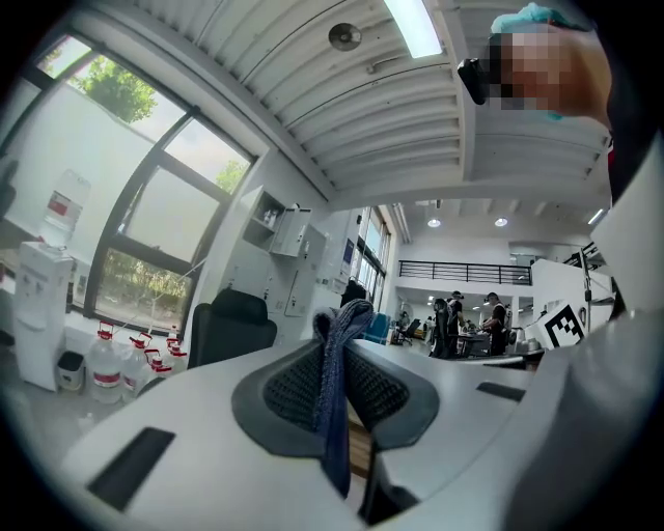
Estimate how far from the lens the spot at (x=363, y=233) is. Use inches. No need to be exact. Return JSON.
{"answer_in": 179}
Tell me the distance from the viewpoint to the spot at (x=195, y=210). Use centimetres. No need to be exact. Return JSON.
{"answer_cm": 129}
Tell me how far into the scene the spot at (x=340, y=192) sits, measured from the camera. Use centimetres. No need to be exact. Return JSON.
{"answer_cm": 254}
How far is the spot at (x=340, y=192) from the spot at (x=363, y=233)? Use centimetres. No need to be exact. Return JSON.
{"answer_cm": 218}
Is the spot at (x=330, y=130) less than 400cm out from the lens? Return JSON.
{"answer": true}
